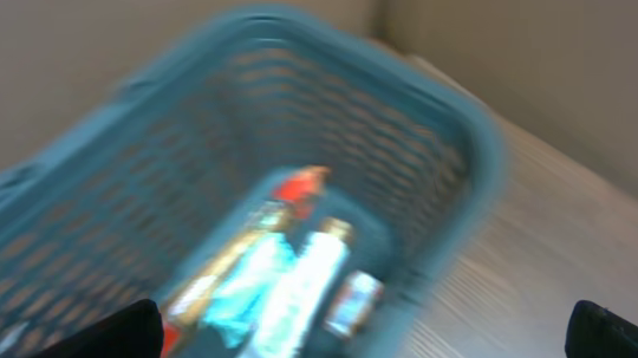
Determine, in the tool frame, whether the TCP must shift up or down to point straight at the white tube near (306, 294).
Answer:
down
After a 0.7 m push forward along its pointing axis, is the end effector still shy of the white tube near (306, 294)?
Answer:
no
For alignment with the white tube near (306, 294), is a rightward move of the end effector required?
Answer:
no
